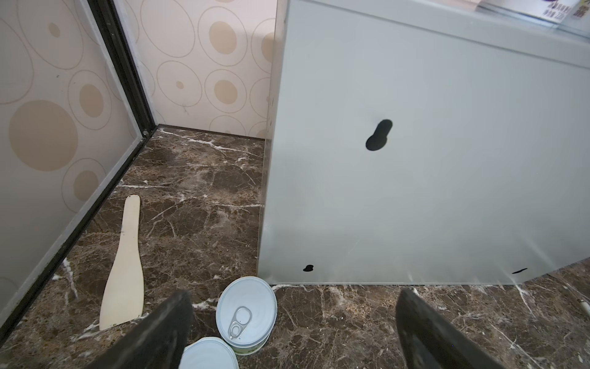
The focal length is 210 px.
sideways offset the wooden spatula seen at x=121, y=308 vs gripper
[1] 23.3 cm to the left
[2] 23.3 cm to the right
[1]
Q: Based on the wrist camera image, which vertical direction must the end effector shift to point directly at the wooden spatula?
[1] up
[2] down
[2]
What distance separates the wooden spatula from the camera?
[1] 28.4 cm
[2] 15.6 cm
[1]
